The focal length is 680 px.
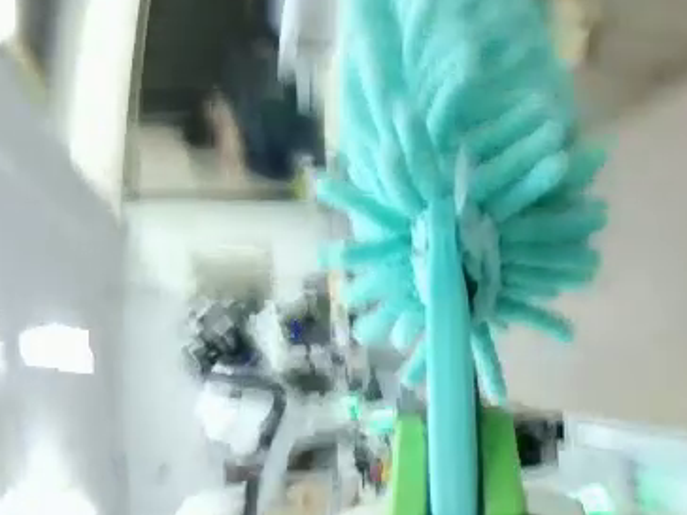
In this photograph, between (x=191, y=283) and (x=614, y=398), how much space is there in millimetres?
5865

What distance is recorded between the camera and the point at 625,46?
0.745m

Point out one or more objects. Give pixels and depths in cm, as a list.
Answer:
- teal duster [448,165]: 17.2 cm

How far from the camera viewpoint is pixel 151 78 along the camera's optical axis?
20.814 ft

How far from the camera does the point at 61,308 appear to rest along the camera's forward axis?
176.37 inches

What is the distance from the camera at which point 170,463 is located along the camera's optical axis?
618.7 cm

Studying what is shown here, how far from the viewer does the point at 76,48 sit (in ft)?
19.788

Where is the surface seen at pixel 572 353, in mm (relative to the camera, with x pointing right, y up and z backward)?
(323, -138, -916)

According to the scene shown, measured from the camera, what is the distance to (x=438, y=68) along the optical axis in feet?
0.591

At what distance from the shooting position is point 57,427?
4161mm

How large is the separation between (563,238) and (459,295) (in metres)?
0.044

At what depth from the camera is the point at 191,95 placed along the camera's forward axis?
6412mm

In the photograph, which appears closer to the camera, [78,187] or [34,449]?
[34,449]

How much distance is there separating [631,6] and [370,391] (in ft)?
7.579

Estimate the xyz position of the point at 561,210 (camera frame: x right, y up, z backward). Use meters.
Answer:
(0.058, 0.013, -0.175)

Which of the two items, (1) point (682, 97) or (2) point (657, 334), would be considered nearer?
(1) point (682, 97)

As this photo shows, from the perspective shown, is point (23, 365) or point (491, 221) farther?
point (23, 365)

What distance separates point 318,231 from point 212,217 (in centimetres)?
103.5
